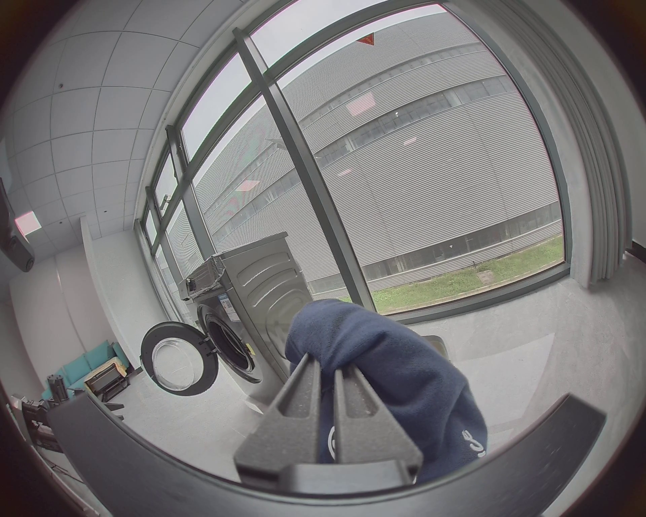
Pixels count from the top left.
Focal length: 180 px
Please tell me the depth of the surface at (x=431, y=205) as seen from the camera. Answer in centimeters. The camera is 84.0 centimeters from the surface at (x=431, y=205).
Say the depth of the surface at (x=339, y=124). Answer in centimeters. The depth is 88.5 centimeters.
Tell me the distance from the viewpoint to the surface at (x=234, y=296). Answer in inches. That's 20.9 inches.
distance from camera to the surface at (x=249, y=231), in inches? The surface at (x=249, y=231) sits about 57.1 inches away.
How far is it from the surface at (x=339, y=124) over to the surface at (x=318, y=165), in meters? My estimate is 0.280 meters.
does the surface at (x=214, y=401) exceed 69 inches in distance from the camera no
